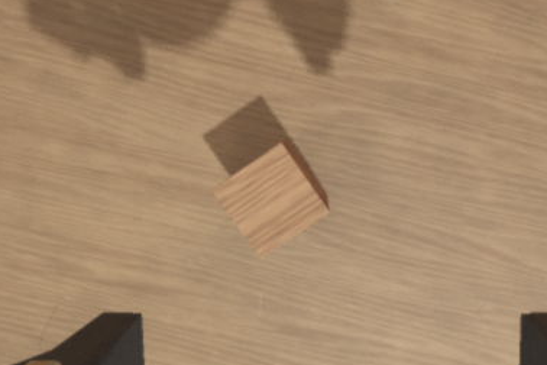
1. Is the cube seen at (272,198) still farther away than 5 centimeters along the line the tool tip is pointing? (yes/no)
yes
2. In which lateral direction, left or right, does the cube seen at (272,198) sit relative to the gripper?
left
